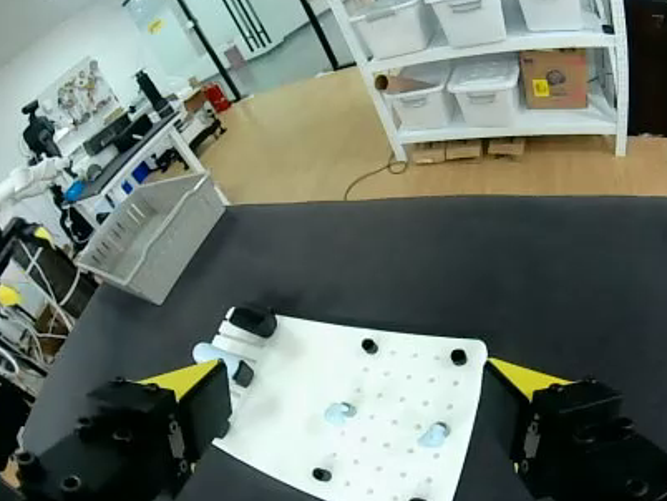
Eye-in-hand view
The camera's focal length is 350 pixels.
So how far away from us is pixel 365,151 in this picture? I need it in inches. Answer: 80.8 inches
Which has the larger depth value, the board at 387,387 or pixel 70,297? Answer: Pixel 70,297
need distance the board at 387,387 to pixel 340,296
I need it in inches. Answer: 4.8 inches
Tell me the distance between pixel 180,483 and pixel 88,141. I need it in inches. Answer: 95.4 inches
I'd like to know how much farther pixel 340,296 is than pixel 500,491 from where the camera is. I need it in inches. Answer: 7.4 inches
